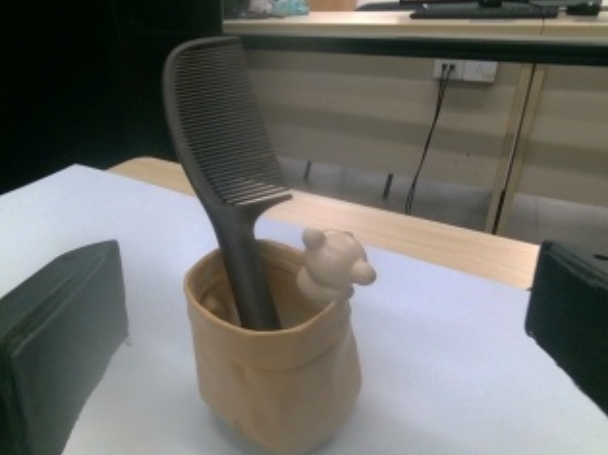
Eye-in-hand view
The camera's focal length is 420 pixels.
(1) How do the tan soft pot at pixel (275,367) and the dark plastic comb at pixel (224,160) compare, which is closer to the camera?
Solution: The tan soft pot
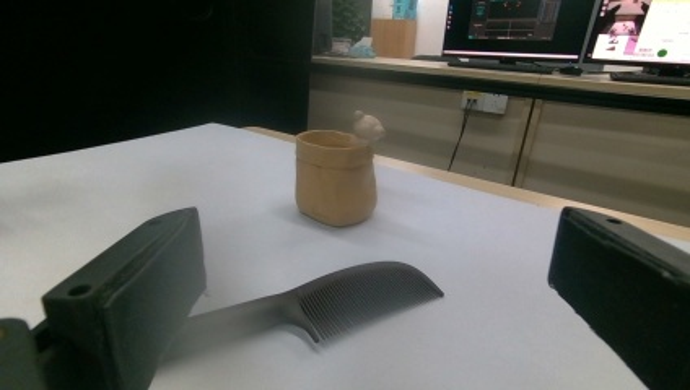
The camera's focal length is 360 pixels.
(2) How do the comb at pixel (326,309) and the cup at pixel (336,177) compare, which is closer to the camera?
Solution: The comb
